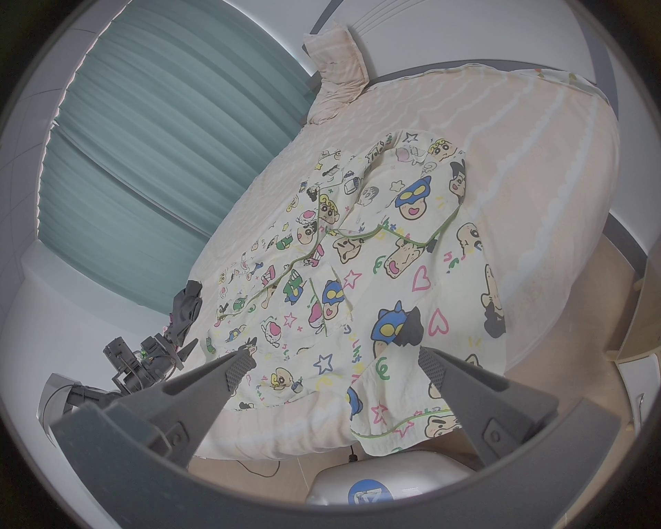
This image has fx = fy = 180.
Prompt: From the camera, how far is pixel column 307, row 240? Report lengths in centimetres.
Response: 30.4

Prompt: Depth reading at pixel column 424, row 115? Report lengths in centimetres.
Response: 27.4

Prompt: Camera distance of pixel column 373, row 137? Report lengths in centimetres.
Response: 35.4

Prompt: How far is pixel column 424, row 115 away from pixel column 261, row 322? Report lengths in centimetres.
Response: 51.7

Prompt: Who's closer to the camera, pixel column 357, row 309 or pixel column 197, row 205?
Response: pixel column 357, row 309

